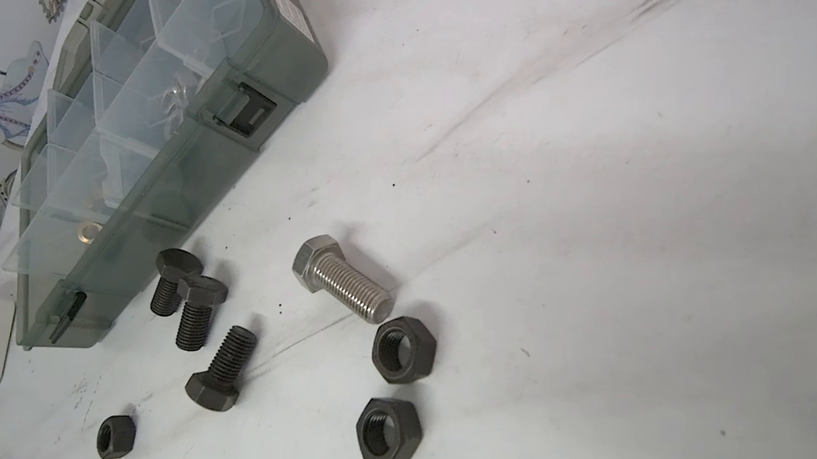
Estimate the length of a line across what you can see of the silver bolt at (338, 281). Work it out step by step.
Actual span ≈ 5.1 cm
Edges: (302, 245), (379, 322)
Span in pixels = √((379 − 302)² + (322 − 245)²) = 109 px
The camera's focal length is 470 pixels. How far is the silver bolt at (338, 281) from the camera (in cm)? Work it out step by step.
Distance = focal length × actual span ÷ span in pixels = 470 × 5.1 ÷ 109 = 22.0 cm
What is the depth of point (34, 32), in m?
0.655
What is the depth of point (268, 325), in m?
0.259
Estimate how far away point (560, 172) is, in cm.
18.0
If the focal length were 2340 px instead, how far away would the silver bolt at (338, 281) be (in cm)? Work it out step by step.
Distance = focal length × actual span ÷ span in pixels = 2340 × 5.1 ÷ 109 = 109.5 cm
